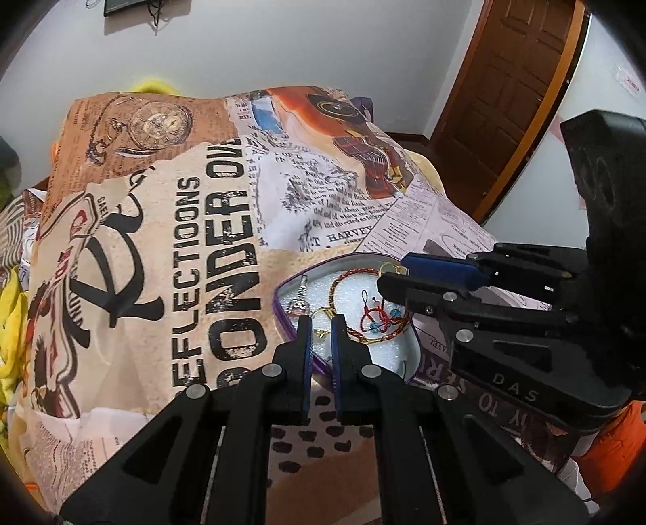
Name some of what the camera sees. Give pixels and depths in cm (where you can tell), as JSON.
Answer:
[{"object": "gold ring", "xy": [321, 313]}, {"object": "tin", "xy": [279, 297], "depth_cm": 14.9}, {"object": "soft bed", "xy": [161, 242], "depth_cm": 17.3}]

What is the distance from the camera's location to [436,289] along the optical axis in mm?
115

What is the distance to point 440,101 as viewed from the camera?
5.200ft

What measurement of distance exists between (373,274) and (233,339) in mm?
110

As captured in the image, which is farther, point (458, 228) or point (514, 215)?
point (514, 215)

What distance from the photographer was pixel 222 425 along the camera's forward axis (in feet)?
0.209

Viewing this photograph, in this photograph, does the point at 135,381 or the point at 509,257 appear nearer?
the point at 135,381

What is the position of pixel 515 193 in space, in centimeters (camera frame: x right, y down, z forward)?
(90.5, -31.4, 88.4)

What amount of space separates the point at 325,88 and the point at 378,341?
689 mm

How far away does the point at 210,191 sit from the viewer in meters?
0.212

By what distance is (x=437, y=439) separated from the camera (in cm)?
5.4

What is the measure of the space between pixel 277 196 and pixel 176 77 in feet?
3.786

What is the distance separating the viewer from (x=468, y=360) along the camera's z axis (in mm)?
70

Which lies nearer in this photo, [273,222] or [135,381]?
[135,381]

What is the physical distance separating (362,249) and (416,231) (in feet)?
0.230

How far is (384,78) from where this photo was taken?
128.4 centimetres

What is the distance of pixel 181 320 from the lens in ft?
0.482

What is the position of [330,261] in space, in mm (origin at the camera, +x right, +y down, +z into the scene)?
(5, 1, 174)
